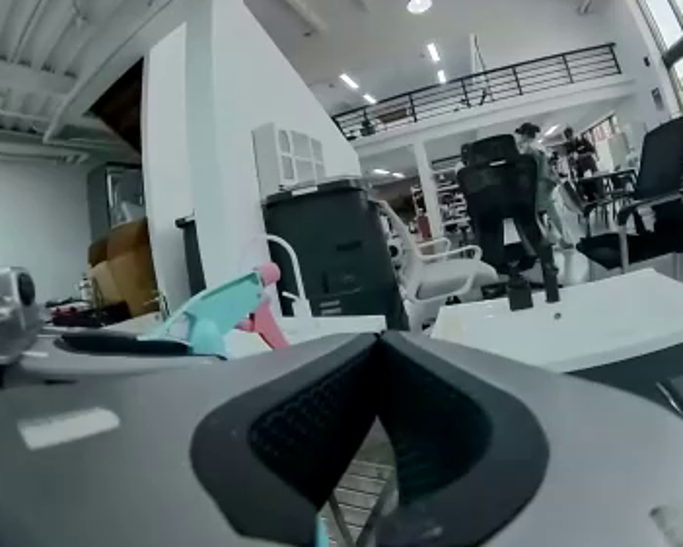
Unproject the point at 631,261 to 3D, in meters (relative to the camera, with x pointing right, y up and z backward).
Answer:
(1.195, -0.034, -0.910)

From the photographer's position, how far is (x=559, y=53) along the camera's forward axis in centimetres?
381.8

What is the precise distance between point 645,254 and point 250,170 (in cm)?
182.2

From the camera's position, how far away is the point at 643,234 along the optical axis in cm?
101.7

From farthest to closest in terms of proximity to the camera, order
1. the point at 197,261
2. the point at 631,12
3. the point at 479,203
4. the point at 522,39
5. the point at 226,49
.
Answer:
the point at 522,39
the point at 631,12
the point at 197,261
the point at 479,203
the point at 226,49

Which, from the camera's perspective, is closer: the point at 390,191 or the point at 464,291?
the point at 464,291

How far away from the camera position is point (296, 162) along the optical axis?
2846 mm

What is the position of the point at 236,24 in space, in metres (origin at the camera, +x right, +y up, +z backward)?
(-0.611, 1.262, -1.161)

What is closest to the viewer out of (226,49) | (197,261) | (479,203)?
(226,49)

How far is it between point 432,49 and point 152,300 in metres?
6.657

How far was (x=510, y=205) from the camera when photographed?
1.542m

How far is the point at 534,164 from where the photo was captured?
1.383 m

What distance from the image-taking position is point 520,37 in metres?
4.022

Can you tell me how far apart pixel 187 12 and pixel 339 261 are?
155.4cm

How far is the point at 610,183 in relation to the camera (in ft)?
10.719

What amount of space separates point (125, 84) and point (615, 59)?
7.968m

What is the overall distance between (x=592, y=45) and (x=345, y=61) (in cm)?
558.1

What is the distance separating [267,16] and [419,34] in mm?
3480

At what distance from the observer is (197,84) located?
112.7 centimetres

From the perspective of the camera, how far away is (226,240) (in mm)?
1211

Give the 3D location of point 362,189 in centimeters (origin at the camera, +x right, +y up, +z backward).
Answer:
(10.2, 40.7, -139.8)

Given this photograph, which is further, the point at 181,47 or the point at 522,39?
the point at 522,39

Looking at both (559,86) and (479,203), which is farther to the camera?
(559,86)
